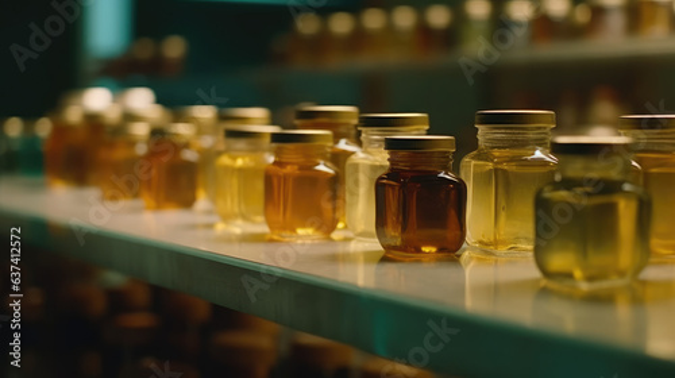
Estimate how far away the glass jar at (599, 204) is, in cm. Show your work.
Edges: (586, 136), (586, 290)
Real span ≈ 11.7 cm
Apparent span = 290 − 136 = 154 px
Focal length ≈ 890 px
Depth = focal length × real span ÷ apparent span = 890 × 11.7 ÷ 154 = 67.6 cm
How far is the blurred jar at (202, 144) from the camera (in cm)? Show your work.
Edges: (197, 105), (197, 210)
Real span ≈ 16.6 cm
Apparent span = 210 − 105 = 105 px
Depth = focal length × real span ÷ apparent span = 890 × 16.6 ÷ 105 = 140.7 cm
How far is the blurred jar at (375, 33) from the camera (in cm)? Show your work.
Edges: (374, 7), (374, 58)
Real span ≈ 16.2 cm
Apparent span = 58 − 7 = 51 px
Depth = focal length × real span ÷ apparent span = 890 × 16.2 ÷ 51 = 282.7 cm
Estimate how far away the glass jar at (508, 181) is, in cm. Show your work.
Edges: (508, 109), (508, 252)
Real span ≈ 13.4 cm
Apparent span = 252 − 109 = 143 px
Depth = focal length × real span ÷ apparent span = 890 × 13.4 ÷ 143 = 83.4 cm
